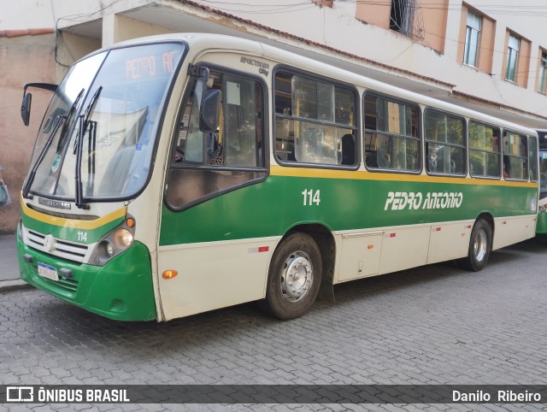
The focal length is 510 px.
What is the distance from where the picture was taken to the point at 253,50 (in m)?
5.05

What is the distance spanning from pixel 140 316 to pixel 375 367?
2.12 metres

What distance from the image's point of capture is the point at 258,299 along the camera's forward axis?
533cm

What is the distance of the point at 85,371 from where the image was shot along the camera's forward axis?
4086 mm

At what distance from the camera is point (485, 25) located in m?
19.8

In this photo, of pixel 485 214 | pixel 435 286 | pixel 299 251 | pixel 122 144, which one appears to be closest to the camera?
pixel 122 144

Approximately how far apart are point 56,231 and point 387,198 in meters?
4.23

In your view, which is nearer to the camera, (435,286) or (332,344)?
(332,344)

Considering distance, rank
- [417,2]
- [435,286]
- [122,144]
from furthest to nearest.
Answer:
[417,2] > [435,286] > [122,144]

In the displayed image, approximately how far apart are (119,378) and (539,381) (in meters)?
3.60

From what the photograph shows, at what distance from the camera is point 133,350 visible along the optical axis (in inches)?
181

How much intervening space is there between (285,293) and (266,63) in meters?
2.49

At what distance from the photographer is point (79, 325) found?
514cm

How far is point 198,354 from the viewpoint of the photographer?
15.1ft

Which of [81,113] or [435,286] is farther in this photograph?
[435,286]

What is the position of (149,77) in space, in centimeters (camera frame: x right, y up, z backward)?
(-111, 116, -457)

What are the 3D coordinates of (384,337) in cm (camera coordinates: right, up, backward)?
(118, -139, -538)

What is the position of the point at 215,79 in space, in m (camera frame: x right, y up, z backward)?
(-0.54, 1.18, -4.74)

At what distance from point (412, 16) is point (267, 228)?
13178 millimetres

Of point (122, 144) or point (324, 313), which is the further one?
point (324, 313)

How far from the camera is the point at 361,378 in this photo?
429 centimetres

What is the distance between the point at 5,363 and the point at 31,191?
1708 mm

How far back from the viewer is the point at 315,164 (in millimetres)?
5793
